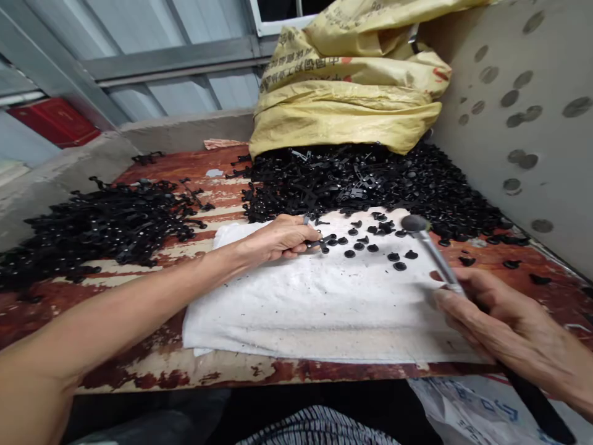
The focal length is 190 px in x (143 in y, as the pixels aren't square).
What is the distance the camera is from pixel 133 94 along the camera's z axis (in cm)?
66.7

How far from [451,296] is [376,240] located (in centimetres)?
13.7

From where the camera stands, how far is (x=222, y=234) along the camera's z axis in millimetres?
355

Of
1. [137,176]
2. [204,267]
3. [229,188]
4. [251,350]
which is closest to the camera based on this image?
[204,267]

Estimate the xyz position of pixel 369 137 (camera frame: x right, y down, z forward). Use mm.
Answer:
(138, -215, 369)

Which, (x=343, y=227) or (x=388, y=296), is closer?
(x=388, y=296)

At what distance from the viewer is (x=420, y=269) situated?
260 mm

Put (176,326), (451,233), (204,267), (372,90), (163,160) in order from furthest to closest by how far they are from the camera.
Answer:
(163,160)
(372,90)
(451,233)
(176,326)
(204,267)

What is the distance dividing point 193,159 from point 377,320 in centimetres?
77.2

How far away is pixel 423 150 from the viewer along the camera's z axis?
45.4 centimetres

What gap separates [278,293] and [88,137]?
2.864 feet

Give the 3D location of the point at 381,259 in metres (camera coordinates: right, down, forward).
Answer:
(0.124, 0.072, 0.280)

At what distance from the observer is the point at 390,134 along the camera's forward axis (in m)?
0.375

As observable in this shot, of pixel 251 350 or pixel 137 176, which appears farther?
pixel 137 176

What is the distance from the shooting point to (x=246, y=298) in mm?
260

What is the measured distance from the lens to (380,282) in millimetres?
254

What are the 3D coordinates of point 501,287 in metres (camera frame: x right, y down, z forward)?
(0.175, 0.073, 0.163)

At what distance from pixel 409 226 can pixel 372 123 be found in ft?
1.012

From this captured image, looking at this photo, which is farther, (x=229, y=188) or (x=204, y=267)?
(x=229, y=188)

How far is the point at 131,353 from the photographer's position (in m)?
0.243

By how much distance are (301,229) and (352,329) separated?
16.6cm

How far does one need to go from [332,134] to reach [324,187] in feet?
0.479

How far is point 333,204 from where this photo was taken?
0.356 meters
